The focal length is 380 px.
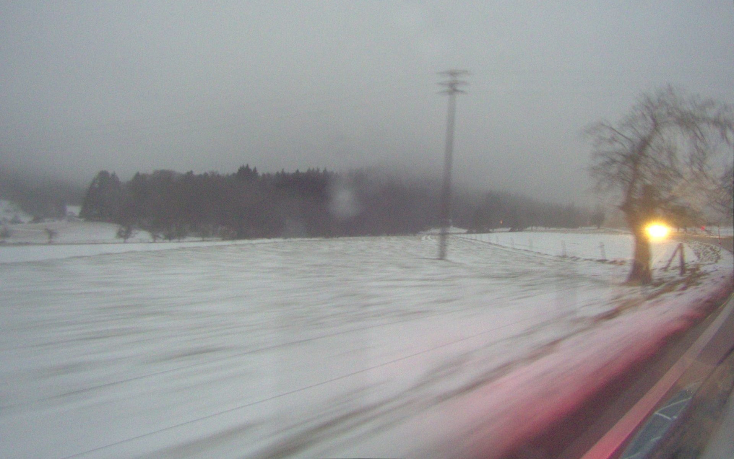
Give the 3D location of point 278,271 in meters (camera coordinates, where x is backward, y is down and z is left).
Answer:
(-18.07, 2.11, 4.00)

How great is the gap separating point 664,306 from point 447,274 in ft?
30.1

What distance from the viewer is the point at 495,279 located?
44.6 feet

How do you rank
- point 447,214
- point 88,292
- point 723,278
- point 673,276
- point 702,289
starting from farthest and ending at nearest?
point 447,214 → point 673,276 → point 723,278 → point 88,292 → point 702,289

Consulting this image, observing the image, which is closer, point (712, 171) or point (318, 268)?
point (712, 171)

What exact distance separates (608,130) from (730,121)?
382cm

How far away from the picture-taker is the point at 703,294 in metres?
9.49

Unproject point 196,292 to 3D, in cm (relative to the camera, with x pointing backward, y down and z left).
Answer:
(-1158, 198, 505)

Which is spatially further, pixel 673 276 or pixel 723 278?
pixel 673 276

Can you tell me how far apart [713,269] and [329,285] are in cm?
1641

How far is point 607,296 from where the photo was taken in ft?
34.1

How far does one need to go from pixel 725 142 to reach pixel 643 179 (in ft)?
9.09

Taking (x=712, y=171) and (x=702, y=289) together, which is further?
(x=712, y=171)

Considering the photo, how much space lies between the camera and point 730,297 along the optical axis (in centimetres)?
946

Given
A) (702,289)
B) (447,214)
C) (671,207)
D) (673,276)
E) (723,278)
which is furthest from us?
(447,214)

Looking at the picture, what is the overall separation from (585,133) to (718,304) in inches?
423

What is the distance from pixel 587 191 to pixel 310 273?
1413 cm

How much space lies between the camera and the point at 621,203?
14.4m

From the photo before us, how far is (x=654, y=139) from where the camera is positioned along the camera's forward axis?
15813mm

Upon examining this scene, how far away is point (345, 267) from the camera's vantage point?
19769 mm

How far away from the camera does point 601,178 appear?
18067mm

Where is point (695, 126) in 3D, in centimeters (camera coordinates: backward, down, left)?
(-1537, -384, -1350)

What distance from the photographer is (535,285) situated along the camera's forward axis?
1169cm
